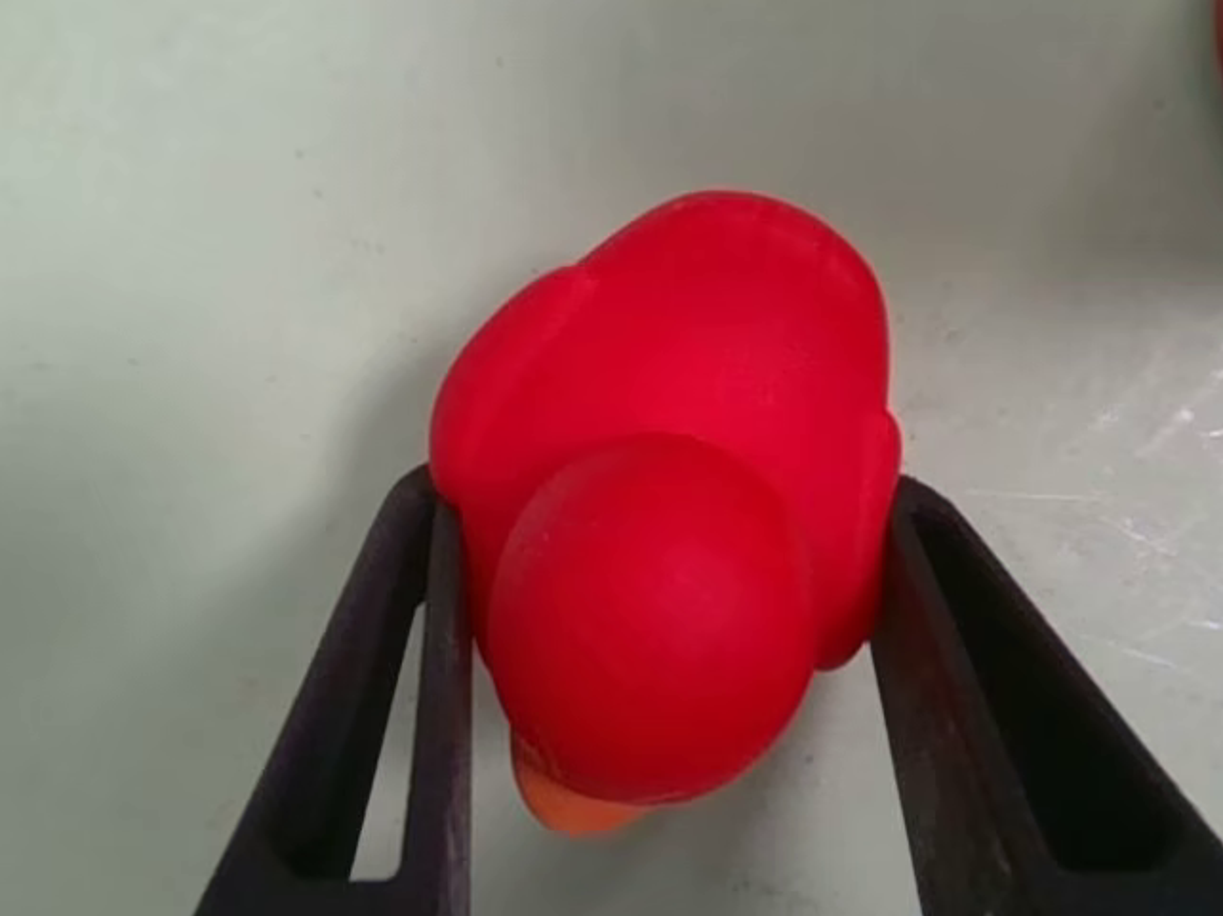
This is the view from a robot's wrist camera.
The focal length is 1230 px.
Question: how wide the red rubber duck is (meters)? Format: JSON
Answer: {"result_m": 0.045}

